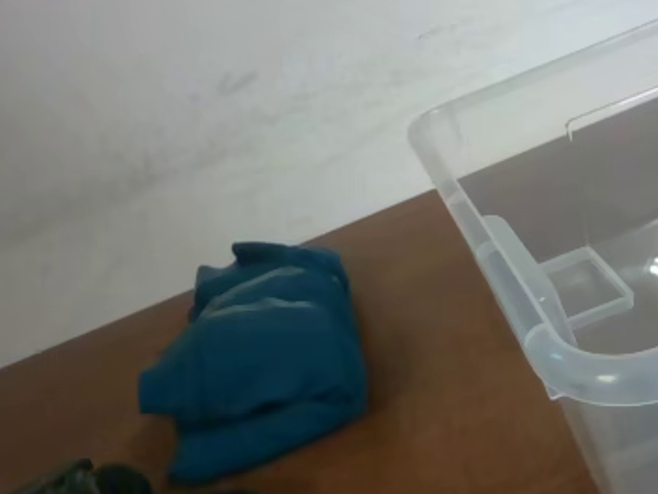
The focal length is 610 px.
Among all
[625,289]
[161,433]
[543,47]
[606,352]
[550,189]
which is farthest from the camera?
[543,47]

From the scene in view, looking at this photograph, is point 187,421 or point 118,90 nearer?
point 187,421

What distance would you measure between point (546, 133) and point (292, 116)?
28.7 cm

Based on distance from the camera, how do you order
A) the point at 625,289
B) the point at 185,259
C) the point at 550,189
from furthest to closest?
the point at 185,259, the point at 550,189, the point at 625,289

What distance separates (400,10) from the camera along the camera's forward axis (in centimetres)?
56.4

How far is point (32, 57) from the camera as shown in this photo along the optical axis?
0.580m

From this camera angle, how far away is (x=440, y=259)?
50.4 cm

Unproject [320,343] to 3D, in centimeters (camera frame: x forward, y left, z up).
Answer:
(37.3, 0.4, -5.9)

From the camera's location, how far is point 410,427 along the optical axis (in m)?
0.349

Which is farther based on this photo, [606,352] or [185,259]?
[185,259]

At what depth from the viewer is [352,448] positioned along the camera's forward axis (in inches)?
14.02

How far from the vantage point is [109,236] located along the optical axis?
64.8cm

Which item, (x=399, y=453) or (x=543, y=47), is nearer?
(x=399, y=453)

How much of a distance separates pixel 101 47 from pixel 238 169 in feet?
0.519

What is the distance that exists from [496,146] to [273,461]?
0.790 feet

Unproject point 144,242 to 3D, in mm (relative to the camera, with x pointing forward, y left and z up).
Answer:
(651, 186, 4)

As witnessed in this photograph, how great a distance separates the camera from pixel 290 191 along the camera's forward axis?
0.633 meters

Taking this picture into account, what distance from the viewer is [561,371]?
153mm

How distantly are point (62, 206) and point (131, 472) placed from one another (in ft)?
1.163

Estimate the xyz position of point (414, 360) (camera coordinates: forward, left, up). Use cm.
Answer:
(40.1, -5.7, -7.6)

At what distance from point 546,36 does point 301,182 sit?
280 millimetres

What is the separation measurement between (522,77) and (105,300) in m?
0.498

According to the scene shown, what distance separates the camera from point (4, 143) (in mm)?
609
